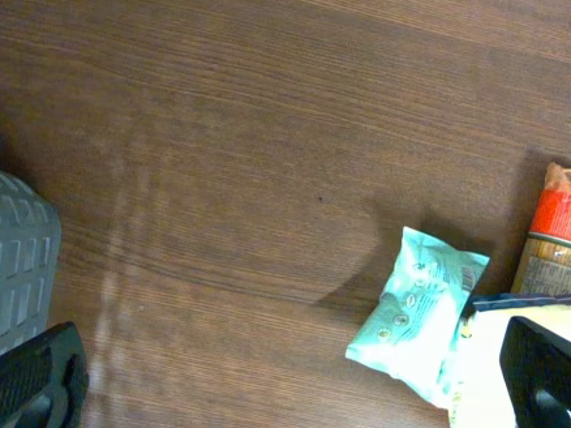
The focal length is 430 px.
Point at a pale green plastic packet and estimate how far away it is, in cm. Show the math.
Pixel: (403, 345)
Endpoints: (397, 377), (447, 244)
Size in pixels = √((447 − 397)² + (377 − 244)²) = 142 px
True size ≈ 11.5 cm
Depth = focal length × true size / size in pixels = 430 × 11.5 / 142 = 34.8 cm
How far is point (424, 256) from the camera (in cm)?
34.2
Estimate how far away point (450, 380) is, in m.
0.337
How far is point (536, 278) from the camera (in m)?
0.357
